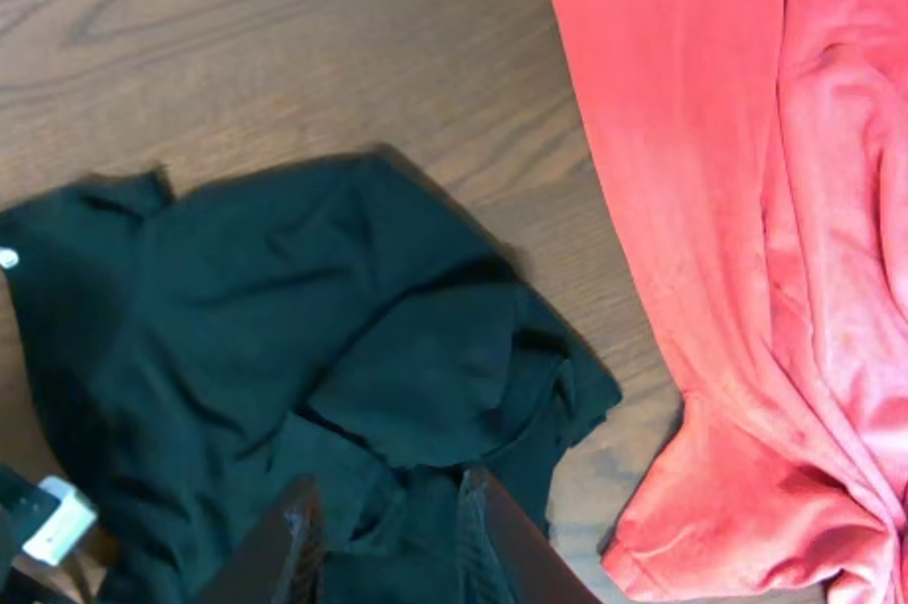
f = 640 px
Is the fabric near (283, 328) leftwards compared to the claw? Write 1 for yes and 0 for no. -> 1
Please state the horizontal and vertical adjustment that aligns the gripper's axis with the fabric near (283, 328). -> 0.075 metres to the left / 0.147 metres down
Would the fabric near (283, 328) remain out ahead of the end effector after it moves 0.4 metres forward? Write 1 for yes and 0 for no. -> 0
